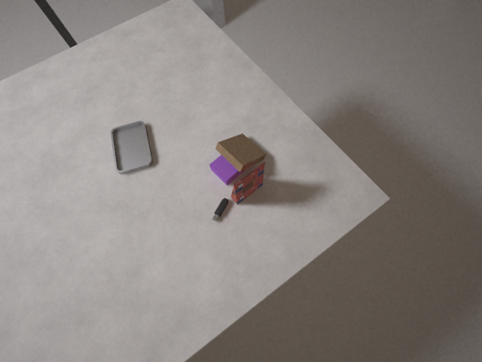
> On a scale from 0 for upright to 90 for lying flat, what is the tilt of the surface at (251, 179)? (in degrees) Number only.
0
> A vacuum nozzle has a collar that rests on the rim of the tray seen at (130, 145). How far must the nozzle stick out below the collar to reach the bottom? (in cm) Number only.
0.8
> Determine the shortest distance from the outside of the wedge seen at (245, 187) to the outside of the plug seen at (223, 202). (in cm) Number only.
0.9
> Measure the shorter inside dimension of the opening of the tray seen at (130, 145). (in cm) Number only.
7.0
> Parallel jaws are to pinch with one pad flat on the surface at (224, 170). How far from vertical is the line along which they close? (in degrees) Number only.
0
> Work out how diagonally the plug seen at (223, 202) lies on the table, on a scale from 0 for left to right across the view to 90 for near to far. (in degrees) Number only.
61
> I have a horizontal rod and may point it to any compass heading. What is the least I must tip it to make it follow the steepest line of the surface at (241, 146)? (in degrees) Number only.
31
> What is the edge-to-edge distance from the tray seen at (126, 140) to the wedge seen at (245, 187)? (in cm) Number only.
18.8
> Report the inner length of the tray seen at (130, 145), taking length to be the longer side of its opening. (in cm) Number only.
11.0
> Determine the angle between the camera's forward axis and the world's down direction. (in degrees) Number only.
23
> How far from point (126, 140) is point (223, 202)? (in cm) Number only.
27.1
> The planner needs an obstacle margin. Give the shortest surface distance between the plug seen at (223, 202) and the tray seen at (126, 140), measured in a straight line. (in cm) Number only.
17.7
